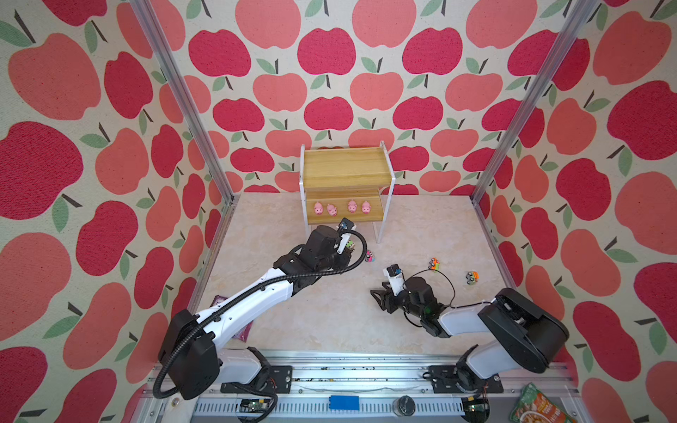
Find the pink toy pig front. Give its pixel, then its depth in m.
(366, 207), 0.950 m
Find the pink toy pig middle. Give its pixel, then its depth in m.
(332, 210), 0.936 m
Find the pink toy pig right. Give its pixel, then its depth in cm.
(318, 208), 94.3 cm
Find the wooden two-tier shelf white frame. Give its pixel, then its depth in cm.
(339, 185), 80.2 cm
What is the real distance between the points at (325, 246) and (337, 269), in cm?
13.8
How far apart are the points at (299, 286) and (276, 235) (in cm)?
56.7
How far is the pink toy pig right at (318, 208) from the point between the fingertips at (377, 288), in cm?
35.2
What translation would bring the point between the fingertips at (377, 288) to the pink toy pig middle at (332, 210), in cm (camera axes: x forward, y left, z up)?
2.9, 15.8, 27.5
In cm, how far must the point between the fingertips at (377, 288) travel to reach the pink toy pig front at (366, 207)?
29.4
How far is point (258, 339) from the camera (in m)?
0.833
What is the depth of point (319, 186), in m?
0.802
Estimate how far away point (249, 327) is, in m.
0.847
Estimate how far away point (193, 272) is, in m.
0.983
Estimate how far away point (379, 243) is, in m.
1.062
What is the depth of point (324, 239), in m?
0.582
